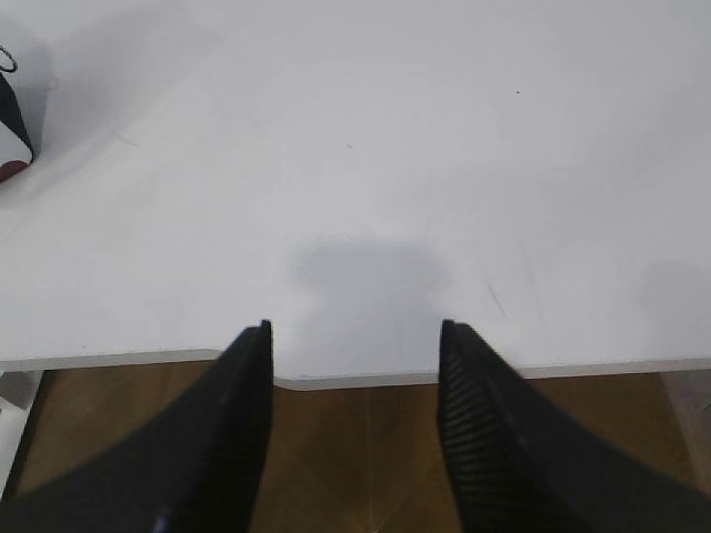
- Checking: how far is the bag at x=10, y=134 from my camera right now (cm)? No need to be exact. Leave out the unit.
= 44
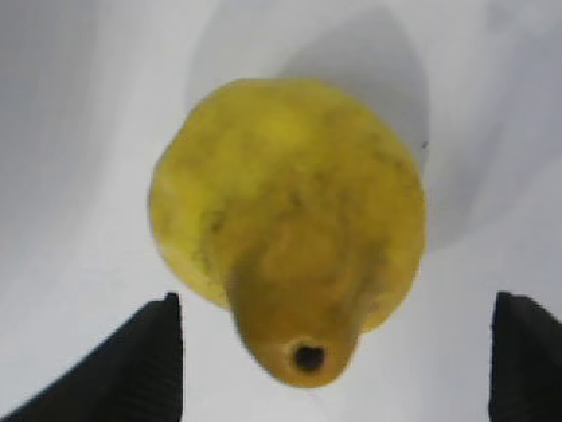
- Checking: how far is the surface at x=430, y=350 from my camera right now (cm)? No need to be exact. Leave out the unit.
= 23
